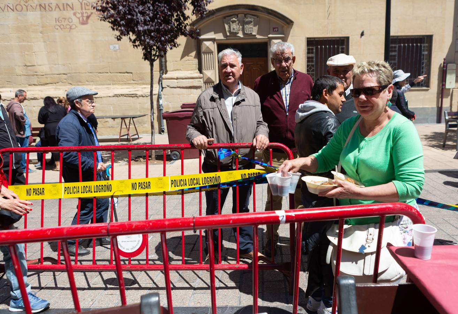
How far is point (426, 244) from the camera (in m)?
1.687
